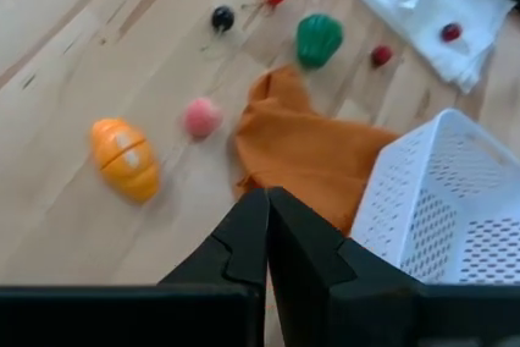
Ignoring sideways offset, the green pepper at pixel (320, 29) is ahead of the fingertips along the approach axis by 32.1cm.
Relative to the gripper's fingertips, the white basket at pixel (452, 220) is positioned 22.3cm right, 17.4cm down and 27.5cm forward.
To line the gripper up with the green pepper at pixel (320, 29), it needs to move 7.4cm right.
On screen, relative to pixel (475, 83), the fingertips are lower.
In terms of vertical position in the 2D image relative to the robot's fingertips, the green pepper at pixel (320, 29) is further up.
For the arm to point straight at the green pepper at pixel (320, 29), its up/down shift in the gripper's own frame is 2.1cm up.
